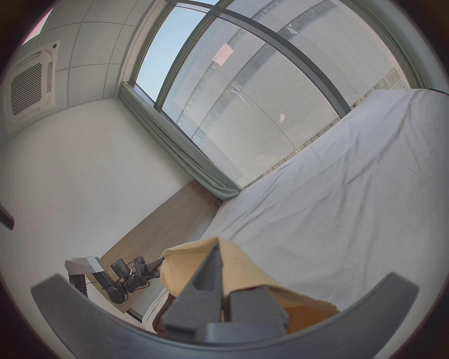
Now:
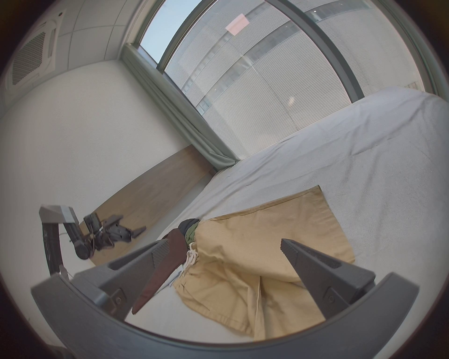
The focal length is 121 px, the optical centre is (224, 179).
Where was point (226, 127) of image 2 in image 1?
[225, 159]
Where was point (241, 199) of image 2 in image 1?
[250, 235]
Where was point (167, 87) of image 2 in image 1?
[166, 126]
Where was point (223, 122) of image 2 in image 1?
[222, 155]
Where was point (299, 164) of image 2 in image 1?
[299, 196]
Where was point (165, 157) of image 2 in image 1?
[171, 194]
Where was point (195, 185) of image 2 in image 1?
[202, 218]
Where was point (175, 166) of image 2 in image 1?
[181, 202]
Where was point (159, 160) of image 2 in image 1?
[166, 198]
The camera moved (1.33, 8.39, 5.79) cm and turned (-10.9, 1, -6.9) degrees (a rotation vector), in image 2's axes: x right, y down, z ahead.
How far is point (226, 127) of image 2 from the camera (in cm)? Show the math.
Same point in image 1: (225, 159)
Lens distortion: small
Corrected for the turn = (225, 159) rotated by (10.9, -1, 6.9) degrees = (227, 134)
Disparity in y = 134 - 127 = 7 px, too small to triangulate
Depth: about 130.2 cm
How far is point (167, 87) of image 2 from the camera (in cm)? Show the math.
Same point in image 1: (166, 126)
Lens distortion: too large to triangulate
Depth: about 107.6 cm
